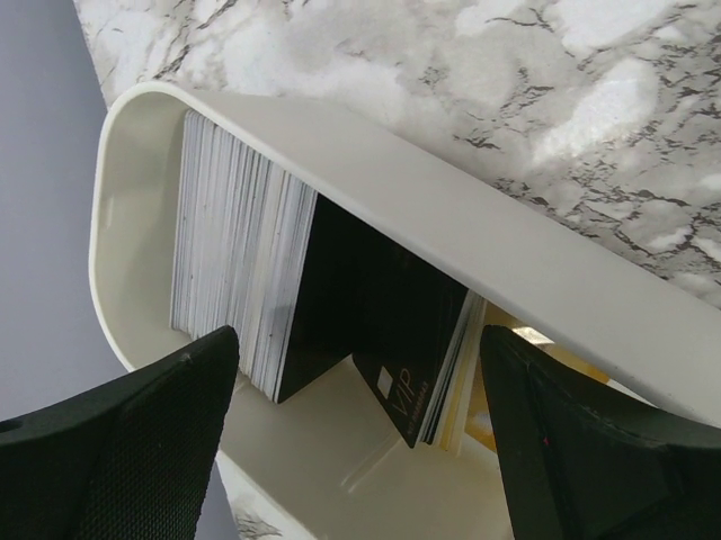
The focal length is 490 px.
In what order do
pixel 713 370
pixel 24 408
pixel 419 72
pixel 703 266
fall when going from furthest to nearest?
pixel 24 408
pixel 419 72
pixel 703 266
pixel 713 370

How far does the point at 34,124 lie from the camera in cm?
28.6

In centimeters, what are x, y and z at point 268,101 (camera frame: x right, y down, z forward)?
(-2.9, -5.3, 15.6)

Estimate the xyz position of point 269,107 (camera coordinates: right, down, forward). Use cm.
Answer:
(-2.8, -5.0, 15.1)

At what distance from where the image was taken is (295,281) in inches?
5.97

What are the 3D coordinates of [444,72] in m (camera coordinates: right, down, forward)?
(0.029, -0.069, 0.170)

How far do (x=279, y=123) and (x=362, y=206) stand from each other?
0.048 metres

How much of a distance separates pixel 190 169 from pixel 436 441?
13.2 cm

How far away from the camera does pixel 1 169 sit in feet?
0.894

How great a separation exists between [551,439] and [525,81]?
0.115m

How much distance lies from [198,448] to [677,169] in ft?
0.498

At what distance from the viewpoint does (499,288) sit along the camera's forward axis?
99 mm

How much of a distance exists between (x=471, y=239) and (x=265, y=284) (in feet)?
0.238

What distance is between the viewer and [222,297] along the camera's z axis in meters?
0.173

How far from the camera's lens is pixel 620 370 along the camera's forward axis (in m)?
0.090

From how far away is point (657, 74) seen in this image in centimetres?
13.6

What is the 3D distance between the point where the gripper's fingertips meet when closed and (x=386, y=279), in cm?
2.9

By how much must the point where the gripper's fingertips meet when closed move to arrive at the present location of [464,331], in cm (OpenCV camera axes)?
(3.6, 0.1, 1.6)

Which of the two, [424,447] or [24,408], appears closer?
[424,447]

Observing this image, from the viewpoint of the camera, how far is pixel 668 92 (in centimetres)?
13.5

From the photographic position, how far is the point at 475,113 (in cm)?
16.7

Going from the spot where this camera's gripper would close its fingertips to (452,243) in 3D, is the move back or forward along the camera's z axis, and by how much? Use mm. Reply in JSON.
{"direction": "back", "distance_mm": 40}

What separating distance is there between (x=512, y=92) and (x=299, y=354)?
0.114 meters

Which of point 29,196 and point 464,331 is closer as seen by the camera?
point 464,331

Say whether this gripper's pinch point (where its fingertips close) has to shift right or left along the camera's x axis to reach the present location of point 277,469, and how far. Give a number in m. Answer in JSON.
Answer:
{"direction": "left", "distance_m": 0.027}

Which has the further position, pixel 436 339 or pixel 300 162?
pixel 436 339

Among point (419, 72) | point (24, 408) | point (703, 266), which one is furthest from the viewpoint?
point (24, 408)
